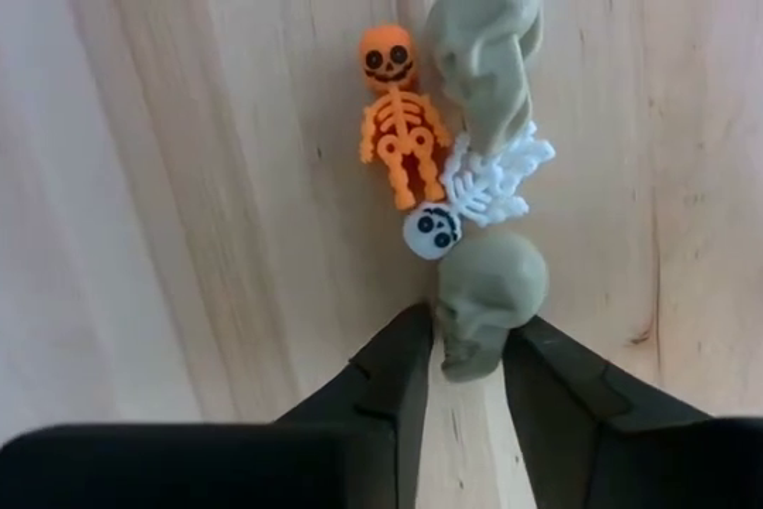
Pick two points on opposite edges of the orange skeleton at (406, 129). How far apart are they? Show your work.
Actual span ≈ 3.3 cm
Endpoints: (406, 31), (406, 208)
Span in the image = 208 − 31 = 177 px
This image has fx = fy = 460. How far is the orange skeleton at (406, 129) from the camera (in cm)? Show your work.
Distance = focal length × actual span / span in the image = 460 × 3.3 / 177 = 8.6 cm
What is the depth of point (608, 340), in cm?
10.9
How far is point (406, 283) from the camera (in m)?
0.105
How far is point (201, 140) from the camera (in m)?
0.097
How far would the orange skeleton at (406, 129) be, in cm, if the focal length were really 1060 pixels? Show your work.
Distance = focal length × actual span / span in the image = 1060 × 3.3 / 177 = 19.8 cm
